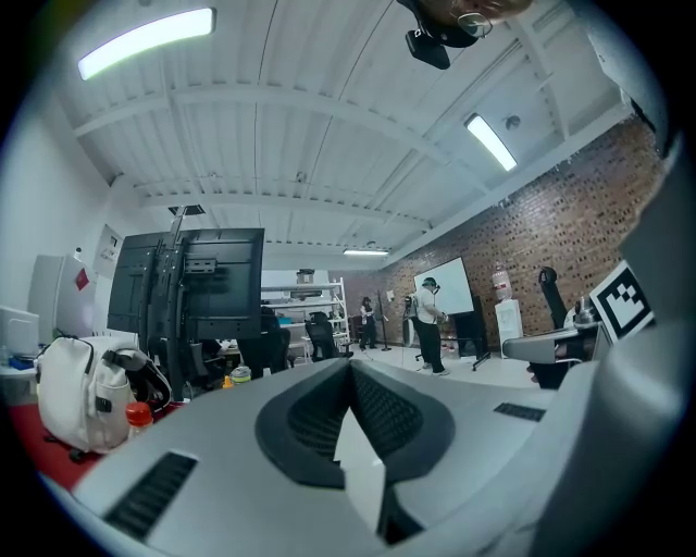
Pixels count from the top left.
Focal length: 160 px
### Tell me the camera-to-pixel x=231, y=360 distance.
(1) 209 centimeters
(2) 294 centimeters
(1) 209 centimeters

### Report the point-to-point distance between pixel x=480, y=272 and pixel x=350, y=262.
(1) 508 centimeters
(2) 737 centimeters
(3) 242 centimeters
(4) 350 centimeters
(4) 350 centimeters

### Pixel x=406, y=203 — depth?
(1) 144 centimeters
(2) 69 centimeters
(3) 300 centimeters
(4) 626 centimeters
(3) 300 centimeters

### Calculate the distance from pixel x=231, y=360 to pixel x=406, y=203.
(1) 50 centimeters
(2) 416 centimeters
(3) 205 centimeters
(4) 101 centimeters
(2) 416 centimeters

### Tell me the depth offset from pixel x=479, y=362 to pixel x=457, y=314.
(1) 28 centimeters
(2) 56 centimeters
(2) 56 centimeters

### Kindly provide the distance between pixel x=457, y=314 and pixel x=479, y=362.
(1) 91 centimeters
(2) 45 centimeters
(1) 91 centimeters

